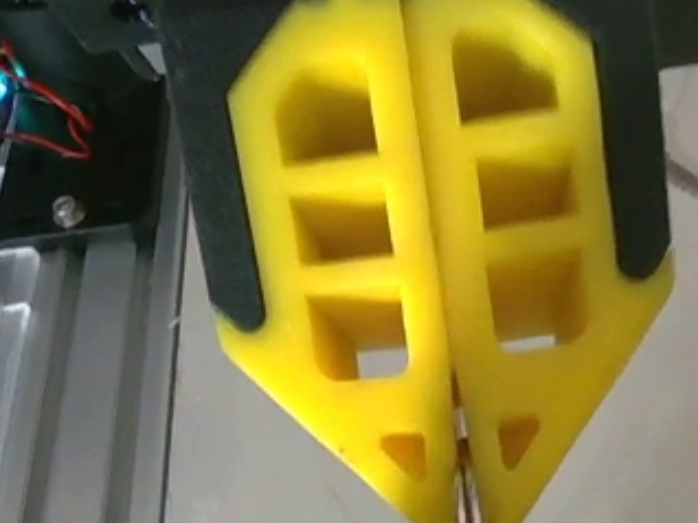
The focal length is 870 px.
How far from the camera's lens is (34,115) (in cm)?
40.2

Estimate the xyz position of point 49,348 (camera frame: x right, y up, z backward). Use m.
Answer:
(-0.115, -0.034, -0.340)

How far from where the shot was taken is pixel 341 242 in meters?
0.101

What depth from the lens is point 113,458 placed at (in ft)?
1.010

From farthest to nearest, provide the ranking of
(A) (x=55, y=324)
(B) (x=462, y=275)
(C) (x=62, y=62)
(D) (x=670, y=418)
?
(C) (x=62, y=62) → (A) (x=55, y=324) → (D) (x=670, y=418) → (B) (x=462, y=275)

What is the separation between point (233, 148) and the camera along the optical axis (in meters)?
0.095

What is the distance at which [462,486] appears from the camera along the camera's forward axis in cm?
9.5

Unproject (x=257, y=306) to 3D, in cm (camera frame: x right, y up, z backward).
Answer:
(-1.0, -0.5, -9.6)

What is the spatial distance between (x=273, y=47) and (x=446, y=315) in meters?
0.034

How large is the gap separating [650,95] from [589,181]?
0.011m

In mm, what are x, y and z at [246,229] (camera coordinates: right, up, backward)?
(-11, 3, -96)

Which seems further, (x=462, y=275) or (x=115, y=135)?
(x=115, y=135)

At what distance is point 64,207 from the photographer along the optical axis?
36.9cm

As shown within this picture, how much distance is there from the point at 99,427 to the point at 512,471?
0.250m

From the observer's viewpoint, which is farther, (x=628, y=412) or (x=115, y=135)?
(x=115, y=135)

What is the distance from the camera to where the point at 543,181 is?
95 millimetres

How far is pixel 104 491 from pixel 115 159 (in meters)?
0.151

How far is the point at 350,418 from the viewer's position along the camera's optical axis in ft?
0.313

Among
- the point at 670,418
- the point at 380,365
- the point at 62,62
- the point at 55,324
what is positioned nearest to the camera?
the point at 380,365

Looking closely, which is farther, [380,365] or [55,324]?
[55,324]

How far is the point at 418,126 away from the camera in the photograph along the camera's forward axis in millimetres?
93

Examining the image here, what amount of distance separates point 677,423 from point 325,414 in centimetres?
21.8

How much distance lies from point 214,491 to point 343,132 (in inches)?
8.51
